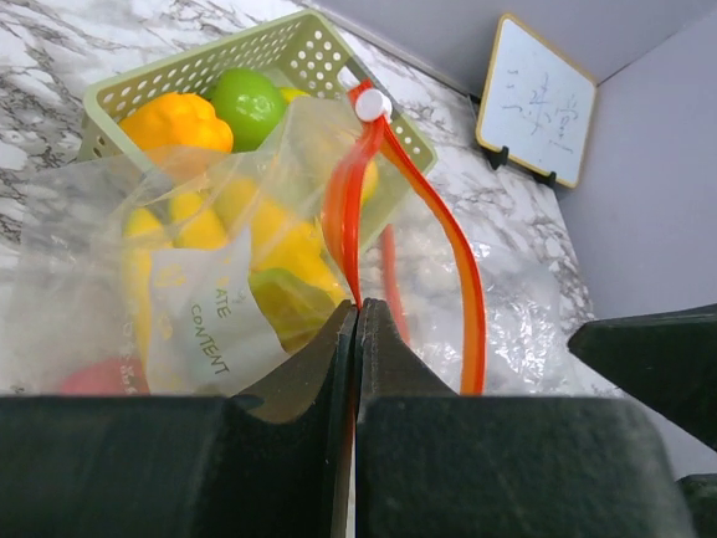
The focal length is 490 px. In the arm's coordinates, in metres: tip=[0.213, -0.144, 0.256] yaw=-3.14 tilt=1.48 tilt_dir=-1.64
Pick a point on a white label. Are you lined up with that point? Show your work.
White label: pixel (215, 343)
Going straight down, the gripper lands at: (134, 445)
Offset right in the image ~ -0.032 m, ignoring height (the point only appears right of the landing spot because of the viewpoint)
Offset up in the image ~ -0.009 m, ignoring height (the point only appears above the landing spot because of the viewpoint)
Image right, in the arm's axes = (cos(yaw), sin(yaw)) = (cos(-3.14), sin(-3.14)) = (-1.000, -0.002)
Image up, in the arm's axes = (-sin(yaw), cos(yaw)) = (0.002, -1.000)
Move = offset right * image right + offset up * image up = -0.032 * (-1.000, -0.002) + (-0.009) * (0.002, -1.000) = (0.032, 0.009) m
Target = tip + move = (0.213, -0.144) + (0.032, 0.009) = (0.245, -0.135) m
Distance to move = sqrt(0.032**2 + 0.009**2) = 0.033 m
Lined up (within 0.02 m)? 0.033 >= 0.02, so no
